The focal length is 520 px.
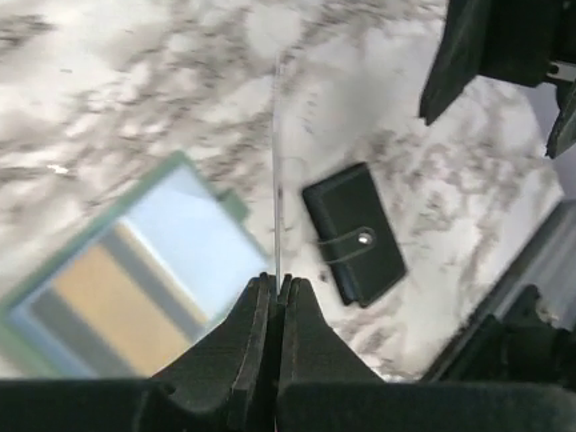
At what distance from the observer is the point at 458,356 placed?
0.508m

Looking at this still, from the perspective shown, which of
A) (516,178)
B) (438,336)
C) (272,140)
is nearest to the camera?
(272,140)

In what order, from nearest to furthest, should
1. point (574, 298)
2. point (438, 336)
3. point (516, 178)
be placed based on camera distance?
point (438, 336) → point (516, 178) → point (574, 298)

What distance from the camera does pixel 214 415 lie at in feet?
0.146

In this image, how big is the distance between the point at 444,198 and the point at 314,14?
0.746 feet

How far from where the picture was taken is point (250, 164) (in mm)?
392

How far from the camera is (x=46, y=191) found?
30.1cm

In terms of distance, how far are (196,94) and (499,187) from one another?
401 millimetres

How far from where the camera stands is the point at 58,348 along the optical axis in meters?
0.278

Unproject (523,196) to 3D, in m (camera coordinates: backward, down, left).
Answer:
(-0.648, -0.024, -0.297)

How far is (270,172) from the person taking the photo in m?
0.403

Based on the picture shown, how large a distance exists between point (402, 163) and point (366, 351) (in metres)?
0.184

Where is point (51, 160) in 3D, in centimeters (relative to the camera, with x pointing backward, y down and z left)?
(-30.5, -3.2, 13.6)

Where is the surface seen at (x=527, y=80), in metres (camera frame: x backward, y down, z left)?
(-0.309, -0.081, -0.144)

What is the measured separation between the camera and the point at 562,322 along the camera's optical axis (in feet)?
2.160

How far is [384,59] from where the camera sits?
51.1 centimetres

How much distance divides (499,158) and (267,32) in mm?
347

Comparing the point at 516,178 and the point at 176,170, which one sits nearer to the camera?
the point at 176,170

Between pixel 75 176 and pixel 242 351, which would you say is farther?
pixel 75 176

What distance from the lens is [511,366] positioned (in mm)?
532

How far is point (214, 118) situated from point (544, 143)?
1.722ft

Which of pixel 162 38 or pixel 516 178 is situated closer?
pixel 162 38

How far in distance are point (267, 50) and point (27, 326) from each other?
267 mm
